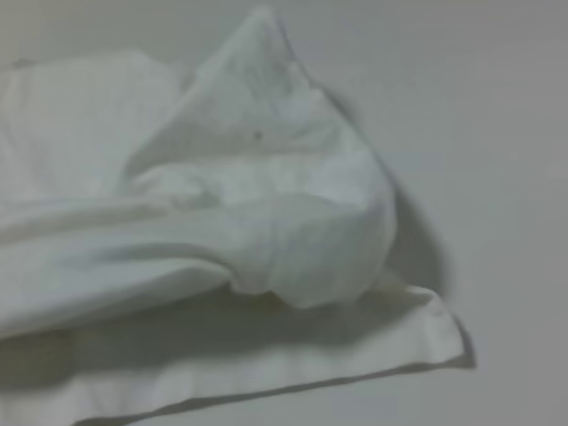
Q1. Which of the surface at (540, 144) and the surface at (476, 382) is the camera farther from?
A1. The surface at (540, 144).

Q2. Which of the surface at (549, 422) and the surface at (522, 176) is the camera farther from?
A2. The surface at (522, 176).

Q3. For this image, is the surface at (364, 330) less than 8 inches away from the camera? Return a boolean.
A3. False

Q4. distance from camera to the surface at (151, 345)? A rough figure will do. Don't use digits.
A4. Sixteen inches.

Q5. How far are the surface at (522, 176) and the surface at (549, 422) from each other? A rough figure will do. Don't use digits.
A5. Six inches.

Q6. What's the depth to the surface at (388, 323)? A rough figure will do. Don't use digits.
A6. Seventeen inches.

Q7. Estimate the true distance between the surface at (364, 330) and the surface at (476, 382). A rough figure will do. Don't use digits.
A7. Two inches.

